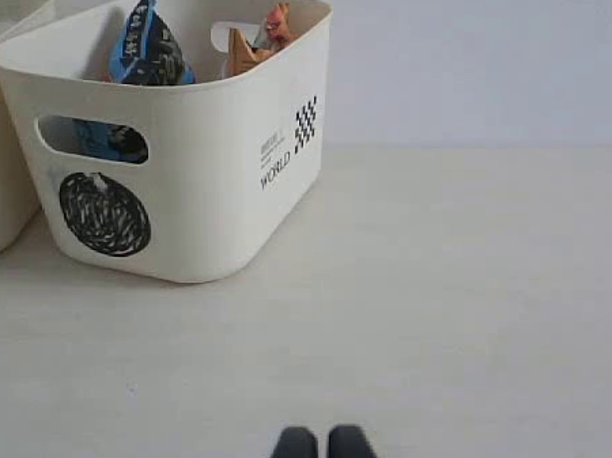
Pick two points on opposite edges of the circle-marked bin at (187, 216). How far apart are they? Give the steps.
Actual size ≈ 23.2 cm
Edges: (21, 139), (321, 139)
Size in pixels = 321 - 21 = 300 px
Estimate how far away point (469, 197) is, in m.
0.579
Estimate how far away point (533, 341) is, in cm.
41.9
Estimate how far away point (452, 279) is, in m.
0.477
